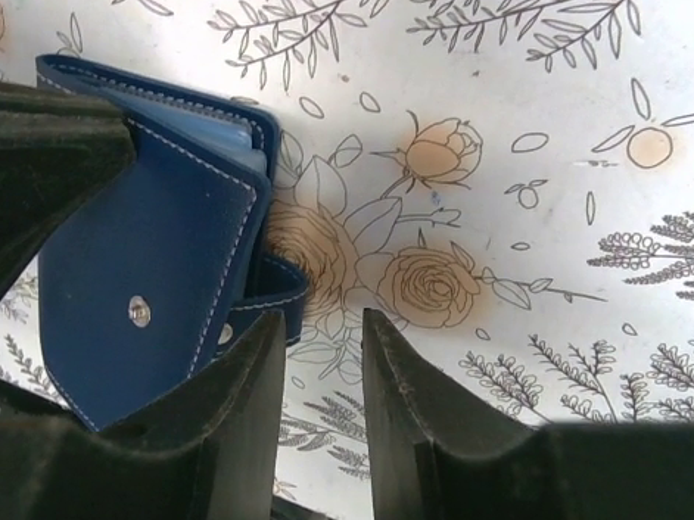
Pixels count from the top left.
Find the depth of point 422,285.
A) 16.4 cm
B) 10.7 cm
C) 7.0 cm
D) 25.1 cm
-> A)
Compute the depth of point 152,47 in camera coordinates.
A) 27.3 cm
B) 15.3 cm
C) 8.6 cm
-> B)
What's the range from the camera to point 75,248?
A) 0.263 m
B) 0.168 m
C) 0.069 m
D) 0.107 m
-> B)
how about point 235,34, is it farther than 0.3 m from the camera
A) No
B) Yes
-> A)
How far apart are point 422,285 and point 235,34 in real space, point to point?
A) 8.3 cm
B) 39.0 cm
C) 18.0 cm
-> A)
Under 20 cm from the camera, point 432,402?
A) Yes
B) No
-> A)
